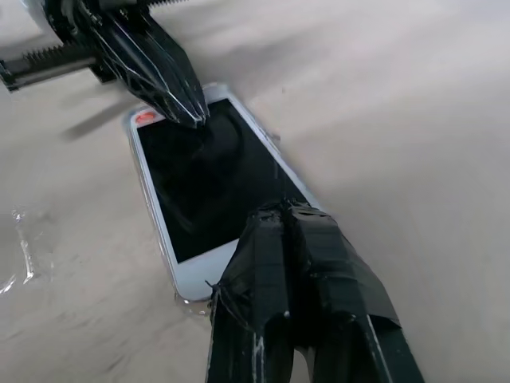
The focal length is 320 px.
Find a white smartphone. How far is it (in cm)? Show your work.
Pixel: (199, 159)
Edges: (152, 218), (266, 134)
Span in the image = sqrt((266 - 152)^2 + (218 - 134)^2) = 142 px
Physical span ≈ 6.0 cm
Depth = focal length * physical span / span in the image = 320 * 6.0 / 142 = 13.5 cm
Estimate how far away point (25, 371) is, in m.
0.092
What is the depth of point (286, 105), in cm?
15.2
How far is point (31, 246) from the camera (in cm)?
12.0
